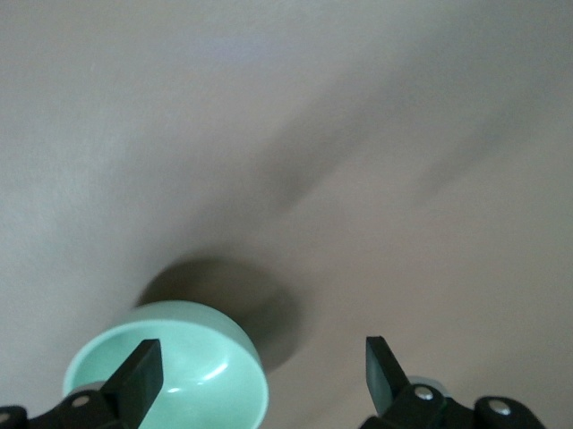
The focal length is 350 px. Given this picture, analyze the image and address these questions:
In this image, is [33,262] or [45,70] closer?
[45,70]

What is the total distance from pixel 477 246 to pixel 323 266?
12.6cm

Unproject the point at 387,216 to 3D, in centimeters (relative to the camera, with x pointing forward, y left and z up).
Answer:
(25.9, -7.4, -0.1)

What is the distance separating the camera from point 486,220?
268 mm

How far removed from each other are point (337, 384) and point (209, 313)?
15.7 centimetres

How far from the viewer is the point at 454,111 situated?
0.233 metres

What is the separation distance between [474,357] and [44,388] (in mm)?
387

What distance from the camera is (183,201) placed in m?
0.241

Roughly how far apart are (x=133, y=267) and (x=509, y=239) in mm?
295

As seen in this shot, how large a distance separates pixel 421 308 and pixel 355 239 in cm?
9.3

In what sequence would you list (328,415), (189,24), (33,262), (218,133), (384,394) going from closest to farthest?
1. (384,394)
2. (189,24)
3. (218,133)
4. (33,262)
5. (328,415)

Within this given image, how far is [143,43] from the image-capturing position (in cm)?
20.1

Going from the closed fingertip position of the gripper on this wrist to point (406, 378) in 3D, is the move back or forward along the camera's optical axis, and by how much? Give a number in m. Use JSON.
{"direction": "back", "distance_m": 0.048}

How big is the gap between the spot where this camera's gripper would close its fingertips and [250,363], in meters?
0.083

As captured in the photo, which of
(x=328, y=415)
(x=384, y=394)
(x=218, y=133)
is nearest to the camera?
(x=384, y=394)

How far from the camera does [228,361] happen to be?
0.902 ft

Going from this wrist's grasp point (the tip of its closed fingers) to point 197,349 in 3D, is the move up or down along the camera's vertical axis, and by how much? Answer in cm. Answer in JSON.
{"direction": "down", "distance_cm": 4.6}

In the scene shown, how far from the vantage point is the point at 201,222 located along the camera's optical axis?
0.813 feet

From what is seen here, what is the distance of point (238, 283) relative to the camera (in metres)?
0.270

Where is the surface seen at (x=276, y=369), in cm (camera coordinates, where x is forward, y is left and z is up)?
(30.9, 1.1, -13.8)

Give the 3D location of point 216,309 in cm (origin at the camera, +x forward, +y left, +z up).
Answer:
(27.8, 5.8, -7.5)

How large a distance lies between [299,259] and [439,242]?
0.111m

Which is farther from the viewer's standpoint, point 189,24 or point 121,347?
point 121,347

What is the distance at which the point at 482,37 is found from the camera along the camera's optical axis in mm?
216

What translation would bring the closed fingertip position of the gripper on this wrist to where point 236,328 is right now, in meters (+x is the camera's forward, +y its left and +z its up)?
(0.085, 0.026, -0.021)

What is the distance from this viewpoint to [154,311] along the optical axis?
22.4 centimetres

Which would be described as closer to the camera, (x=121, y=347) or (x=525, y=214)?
(x=121, y=347)
